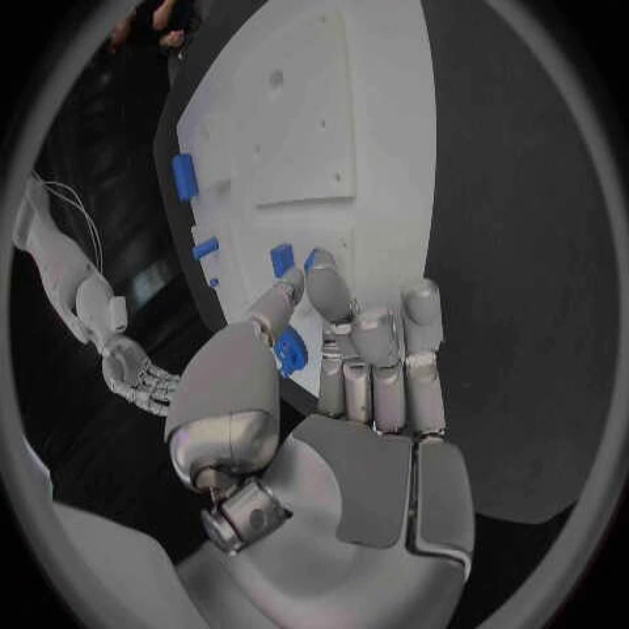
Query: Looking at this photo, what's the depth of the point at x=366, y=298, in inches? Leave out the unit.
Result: 5.4
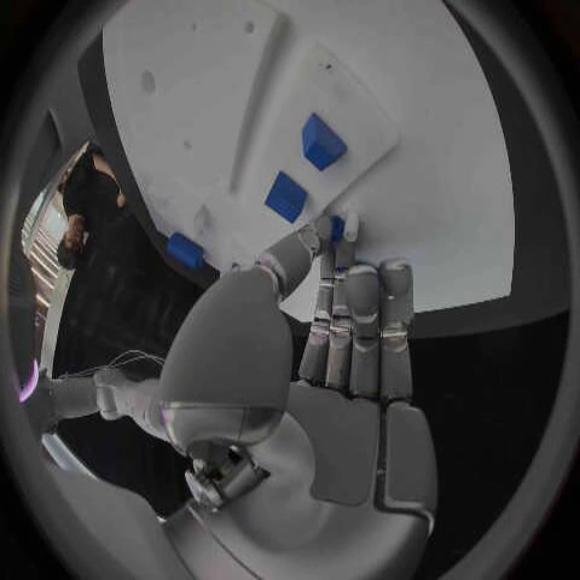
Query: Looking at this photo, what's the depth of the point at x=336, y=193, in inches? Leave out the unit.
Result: 3.5
